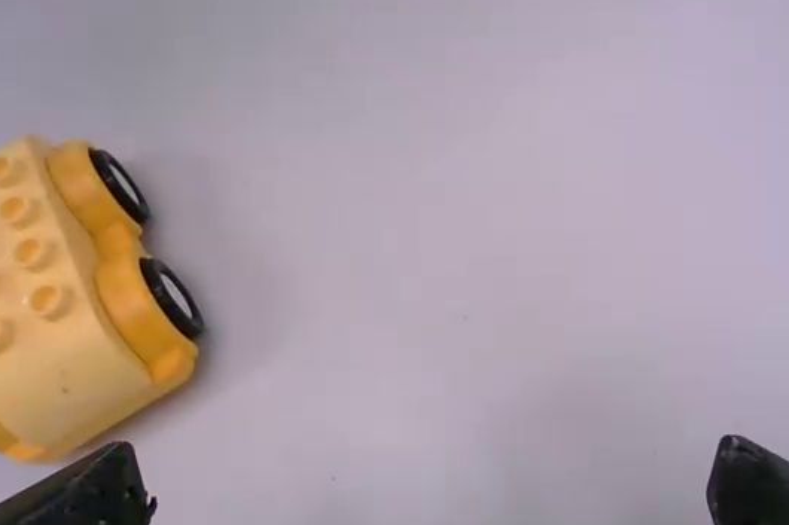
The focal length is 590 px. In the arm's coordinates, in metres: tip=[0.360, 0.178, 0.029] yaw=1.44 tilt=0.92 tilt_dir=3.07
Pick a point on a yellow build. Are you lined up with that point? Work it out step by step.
Yellow build: at (79, 326)
Where the gripper would land if lowered vertically: (447, 505)
Offset right in the picture ≈ -0.089 m
Offset up in the picture ≈ 0.039 m
Picture right, in the arm's axes = (cos(yaw), sin(yaw)) = (cos(1.44), sin(1.44)) = (0.130, 0.991)
Picture up, in the arm's axes = (-sin(yaw), cos(yaw)) = (-0.991, 0.130)
Move = offset right × picture right + offset up × picture up = -0.089 × (0.130, 0.991) + 0.039 × (-0.991, 0.130) = (-0.050, -0.083) m
Target = tip + move = (0.360, 0.178) + (-0.050, -0.083) = (0.310, 0.095) m
Length of the move = √((-0.050)² + (-0.083)²) = 0.097 m
Lined up (within 0.02 m)? 0.097 ≥ 0.02, so no
